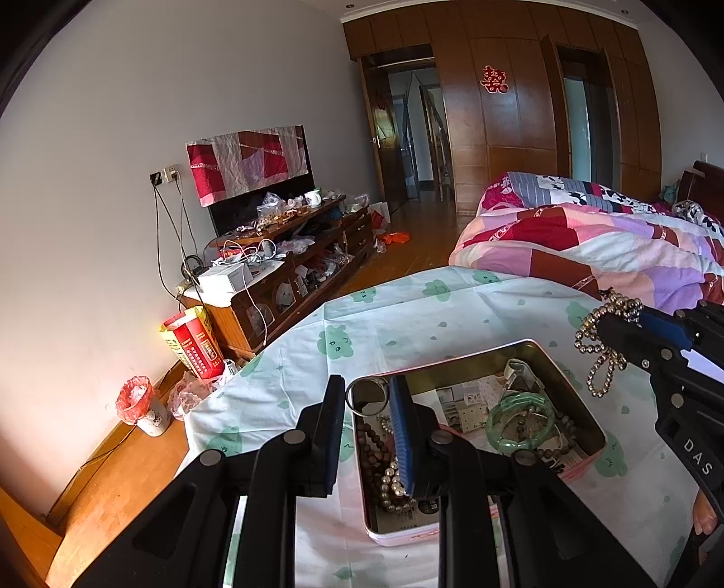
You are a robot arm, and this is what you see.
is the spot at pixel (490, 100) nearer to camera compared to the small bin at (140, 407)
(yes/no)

No

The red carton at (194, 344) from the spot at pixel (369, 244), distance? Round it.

Somewhere around 60 inches.

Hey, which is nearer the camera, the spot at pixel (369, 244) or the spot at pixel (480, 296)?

The spot at pixel (480, 296), I think.

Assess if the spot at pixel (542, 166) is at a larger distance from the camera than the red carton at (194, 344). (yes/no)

Yes

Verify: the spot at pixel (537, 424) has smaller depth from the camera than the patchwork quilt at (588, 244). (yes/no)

Yes

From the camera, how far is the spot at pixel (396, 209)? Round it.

137 inches.

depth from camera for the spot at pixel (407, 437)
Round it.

About 3 inches.

